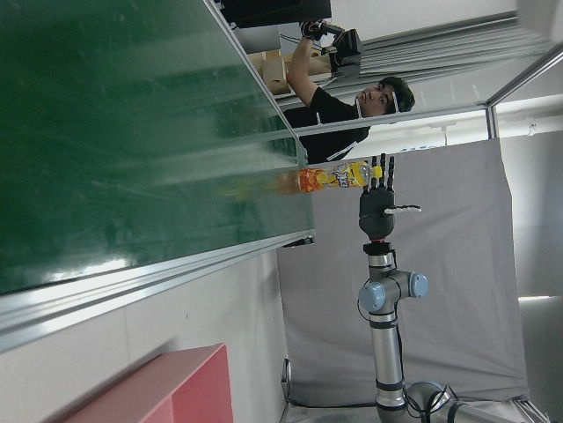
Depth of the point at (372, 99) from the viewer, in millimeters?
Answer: That's 1720 mm.
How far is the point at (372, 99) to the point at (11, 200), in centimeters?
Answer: That's roughly 171.0 cm.
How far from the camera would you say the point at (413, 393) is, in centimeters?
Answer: Around 126.4 cm.
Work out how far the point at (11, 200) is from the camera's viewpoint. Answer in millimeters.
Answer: Looks like 146 mm.
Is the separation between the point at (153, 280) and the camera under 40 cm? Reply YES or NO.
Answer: YES.
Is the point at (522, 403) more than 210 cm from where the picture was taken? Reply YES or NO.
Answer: NO.
